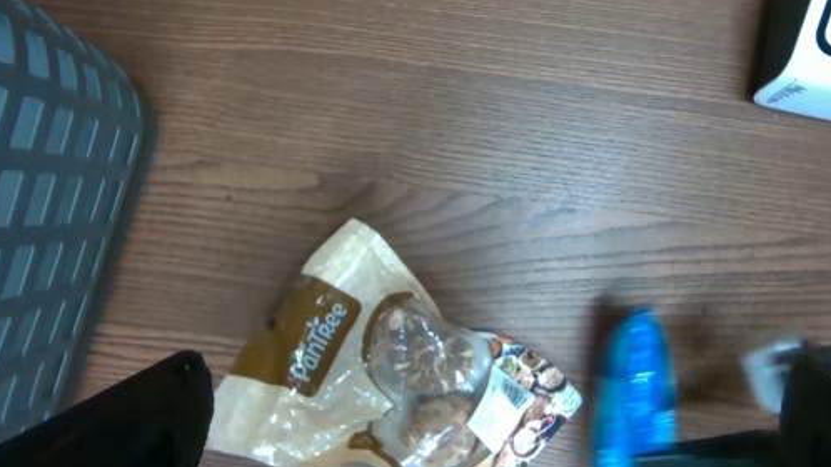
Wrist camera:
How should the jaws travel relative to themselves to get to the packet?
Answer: 82 mm to the left, then 190 mm down, then 186 mm forward
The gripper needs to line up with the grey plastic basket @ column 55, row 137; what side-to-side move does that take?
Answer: 223 mm to the left
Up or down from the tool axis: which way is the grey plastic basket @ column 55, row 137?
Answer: down
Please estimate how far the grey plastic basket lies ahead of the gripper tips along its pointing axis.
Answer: roughly 188 mm
